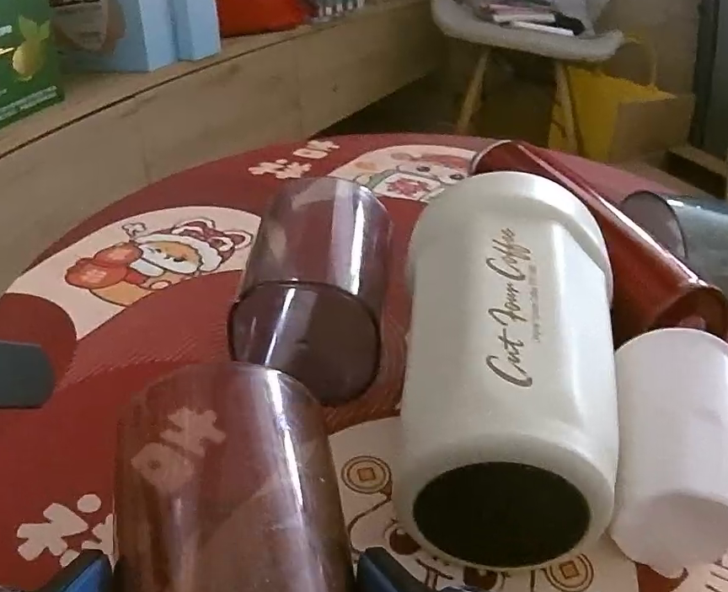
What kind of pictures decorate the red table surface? cartoon animals
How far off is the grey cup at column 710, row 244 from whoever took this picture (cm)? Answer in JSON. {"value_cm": 29.7}
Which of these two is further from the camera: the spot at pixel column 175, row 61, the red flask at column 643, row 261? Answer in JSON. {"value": "spot at pixel column 175, row 61"}
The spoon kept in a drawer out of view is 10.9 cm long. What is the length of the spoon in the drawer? 10.9 cm
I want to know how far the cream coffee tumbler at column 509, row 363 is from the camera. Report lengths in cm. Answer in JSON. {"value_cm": 17.4}
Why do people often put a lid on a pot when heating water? A lid keeps the heat in so the water boils faster.
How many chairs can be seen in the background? There is one chair.
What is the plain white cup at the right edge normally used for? holding drinks
